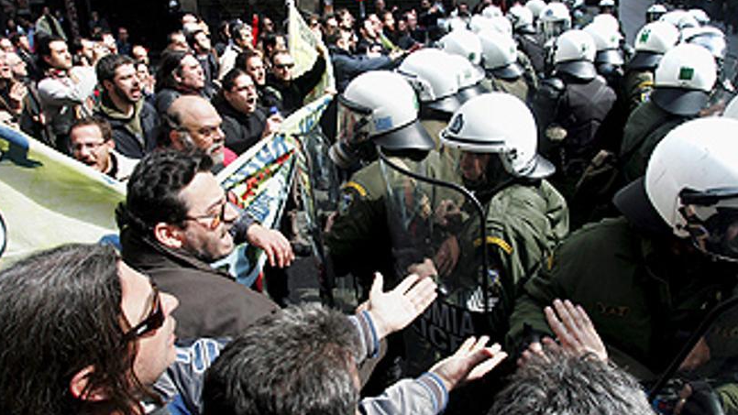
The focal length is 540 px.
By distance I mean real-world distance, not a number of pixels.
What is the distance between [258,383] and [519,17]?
8946mm

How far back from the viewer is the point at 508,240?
6.42ft

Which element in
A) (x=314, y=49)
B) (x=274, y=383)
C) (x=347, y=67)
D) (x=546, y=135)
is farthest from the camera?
(x=347, y=67)

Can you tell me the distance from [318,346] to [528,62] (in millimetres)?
6300

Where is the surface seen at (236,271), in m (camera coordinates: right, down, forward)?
(-0.67, 0.32, 2.75)

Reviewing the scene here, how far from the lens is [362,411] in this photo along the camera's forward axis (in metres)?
1.49

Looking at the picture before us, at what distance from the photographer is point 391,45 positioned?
10350 millimetres

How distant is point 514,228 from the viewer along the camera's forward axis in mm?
1990

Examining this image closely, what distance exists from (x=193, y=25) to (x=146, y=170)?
6887 millimetres

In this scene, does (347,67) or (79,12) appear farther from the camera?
(79,12)

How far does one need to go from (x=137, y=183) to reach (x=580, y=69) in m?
4.19

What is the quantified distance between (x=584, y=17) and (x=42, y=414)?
11.1m

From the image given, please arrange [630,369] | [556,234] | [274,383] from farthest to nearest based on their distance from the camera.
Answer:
[556,234]
[630,369]
[274,383]

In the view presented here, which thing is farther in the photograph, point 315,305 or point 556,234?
point 556,234

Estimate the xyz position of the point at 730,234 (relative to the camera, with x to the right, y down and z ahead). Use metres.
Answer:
(1.01, 0.08, 1.49)

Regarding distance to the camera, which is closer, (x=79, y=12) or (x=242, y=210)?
(x=242, y=210)

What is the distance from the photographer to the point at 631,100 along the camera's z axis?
4.93 metres

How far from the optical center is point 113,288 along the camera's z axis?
48.2 inches

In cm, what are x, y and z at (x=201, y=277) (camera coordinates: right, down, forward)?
(-57, 24, 186)

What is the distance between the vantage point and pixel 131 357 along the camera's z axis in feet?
4.07

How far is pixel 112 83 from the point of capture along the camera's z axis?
3.88m

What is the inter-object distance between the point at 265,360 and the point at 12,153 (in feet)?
6.70

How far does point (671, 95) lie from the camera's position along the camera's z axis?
3.68m
